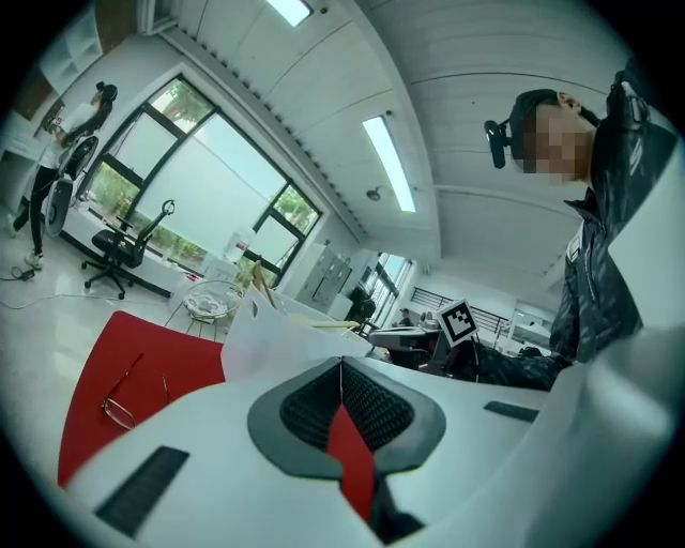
> I'm trying to figure out if the spot at [268, 147] or the spot at [390, 277] is closer to the camera. Which? Answer in JSON.
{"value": "spot at [268, 147]"}
> I'm trying to figure out if the spot at [199, 238] or the spot at [292, 208] is closer to the camera. Which? Answer in JSON.
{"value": "spot at [199, 238]"}
> I'm trying to figure out if the spot at [490, 304] or the spot at [275, 151] is closer to the camera. Which? Answer in JSON.
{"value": "spot at [275, 151]"}
> Please tell me the depth of the spot at [358, 193] as seen from the camera. Use m. Answer in JSON.
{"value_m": 2.82}
> How long would a straight line from the spot at [490, 304] to the spot at [390, 277] be? Use m. Answer in JSON.
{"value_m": 3.29}
> Give me the direct distance from the spot at [199, 238] to the spot at [358, 193]. Use m. Answer in JSON.
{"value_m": 2.79}
